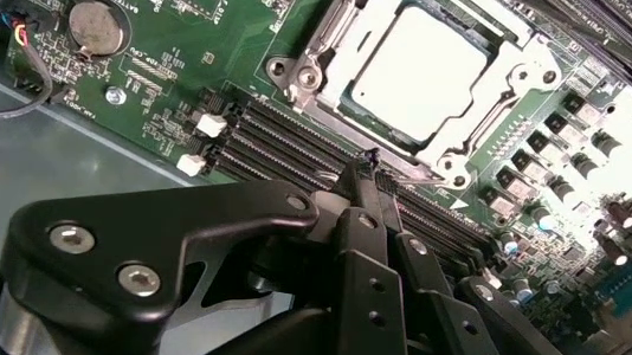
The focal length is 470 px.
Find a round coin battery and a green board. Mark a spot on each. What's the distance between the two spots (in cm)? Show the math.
Round coin battery: pixel (94, 26), depth: about 17.6 cm
Green board: pixel (179, 5), depth: about 17.7 cm
Gap across the image: about 3.3 cm
Depth gap = 17.7 - 17.6 = 0.1 cm
Straight-line distance = sqrt(gap across the image^2 + depth gap^2) = sqrt(3.3^2 + 0.1^2) = 3.3 cm
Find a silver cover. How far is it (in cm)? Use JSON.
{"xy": [510, 58], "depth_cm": 17.8}
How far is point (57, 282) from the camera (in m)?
0.07
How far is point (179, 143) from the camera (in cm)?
20.7
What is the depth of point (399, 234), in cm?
12.5
